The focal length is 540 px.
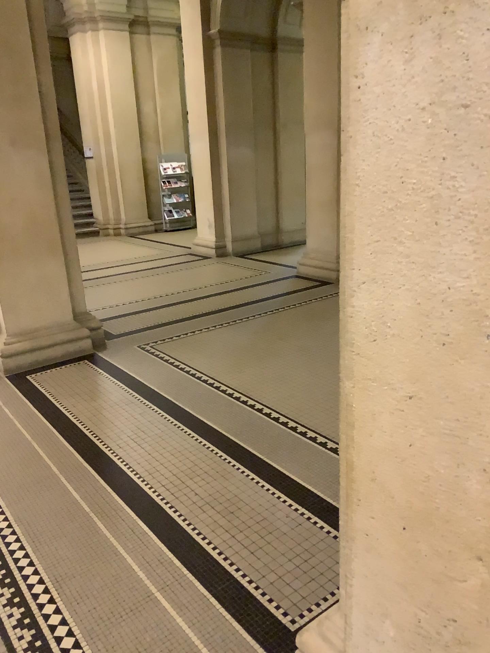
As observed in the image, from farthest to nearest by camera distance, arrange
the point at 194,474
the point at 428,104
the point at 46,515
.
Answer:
1. the point at 194,474
2. the point at 46,515
3. the point at 428,104

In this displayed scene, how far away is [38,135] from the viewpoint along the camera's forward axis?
4.13m

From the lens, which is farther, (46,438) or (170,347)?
(170,347)

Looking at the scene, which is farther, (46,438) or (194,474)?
(46,438)

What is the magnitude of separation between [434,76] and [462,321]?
0.37 m

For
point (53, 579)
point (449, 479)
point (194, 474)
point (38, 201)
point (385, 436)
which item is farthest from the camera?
point (38, 201)

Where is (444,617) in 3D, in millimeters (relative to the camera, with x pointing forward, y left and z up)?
(1012, -374, -557)

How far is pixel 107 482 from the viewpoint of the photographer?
2.73 metres

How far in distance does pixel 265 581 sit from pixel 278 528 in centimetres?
31

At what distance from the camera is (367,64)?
877 mm

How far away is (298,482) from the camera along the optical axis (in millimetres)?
2646

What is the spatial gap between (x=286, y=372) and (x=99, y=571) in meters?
2.09

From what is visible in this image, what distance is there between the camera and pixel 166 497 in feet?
8.50

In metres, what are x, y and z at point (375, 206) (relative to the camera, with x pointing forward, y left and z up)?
(0.93, -0.23, 0.19)

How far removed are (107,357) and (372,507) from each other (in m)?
3.61

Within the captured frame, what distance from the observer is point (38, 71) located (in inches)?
161

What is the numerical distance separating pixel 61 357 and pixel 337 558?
3.03 metres

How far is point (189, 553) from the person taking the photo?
7.27ft

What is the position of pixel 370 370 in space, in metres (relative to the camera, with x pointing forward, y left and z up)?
(1.03, -0.24, -0.10)

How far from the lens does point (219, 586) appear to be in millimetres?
2035

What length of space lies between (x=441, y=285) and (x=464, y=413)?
211mm

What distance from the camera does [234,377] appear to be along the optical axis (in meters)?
3.92

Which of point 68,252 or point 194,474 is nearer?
point 194,474
